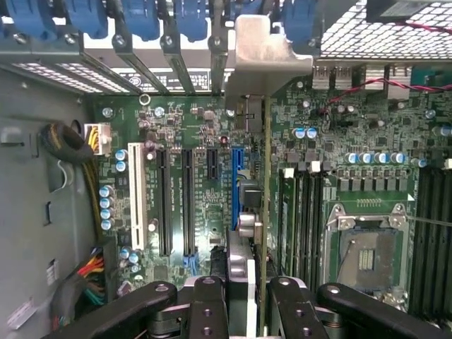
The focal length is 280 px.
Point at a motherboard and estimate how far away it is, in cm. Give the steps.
Position in the image: (347, 158)
Edge pixels: (100, 177), (417, 192)
Apparent span = √((417 − 100)² + (192 − 177)²) = 317 px
Actual span ≈ 27.3 cm
Depth = focal length × actual span ÷ apparent span = 280 × 27.3 ÷ 317 = 24.1 cm
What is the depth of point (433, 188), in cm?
24.0
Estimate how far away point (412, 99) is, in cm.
23.3
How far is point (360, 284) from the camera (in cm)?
24.7
